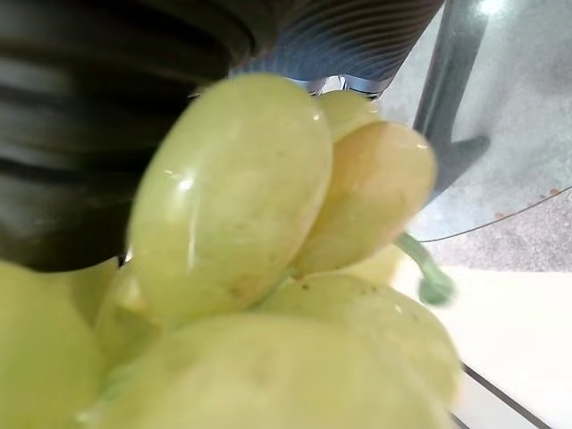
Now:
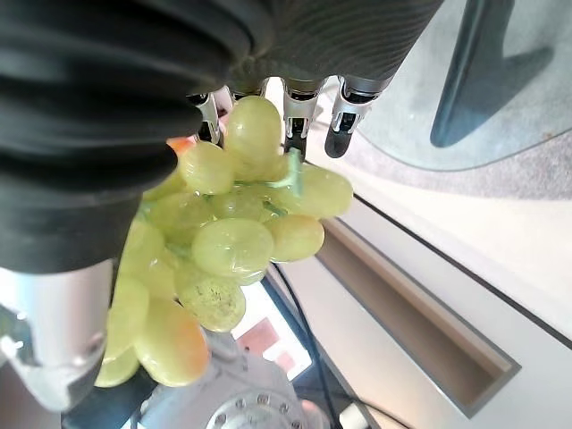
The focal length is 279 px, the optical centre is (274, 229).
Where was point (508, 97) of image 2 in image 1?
[454, 178]
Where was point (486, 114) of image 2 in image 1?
[437, 192]
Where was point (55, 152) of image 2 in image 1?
on the gripper
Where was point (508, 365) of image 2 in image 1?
out of view
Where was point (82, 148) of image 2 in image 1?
on the gripper
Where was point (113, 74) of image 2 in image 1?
on the gripper
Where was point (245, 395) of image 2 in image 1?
out of view
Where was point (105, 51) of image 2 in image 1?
on the gripper
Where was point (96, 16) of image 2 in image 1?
on the gripper
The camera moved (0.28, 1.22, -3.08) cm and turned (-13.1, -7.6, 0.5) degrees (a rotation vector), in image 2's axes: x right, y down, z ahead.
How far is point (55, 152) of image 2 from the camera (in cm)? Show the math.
Match in image 1: it moves with the camera, so can't triangulate
Depth by eye ≈ 4.4 cm
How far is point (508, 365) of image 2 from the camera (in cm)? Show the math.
Match in image 1: out of view, so can't triangulate
Depth by eye ≈ 107.8 cm
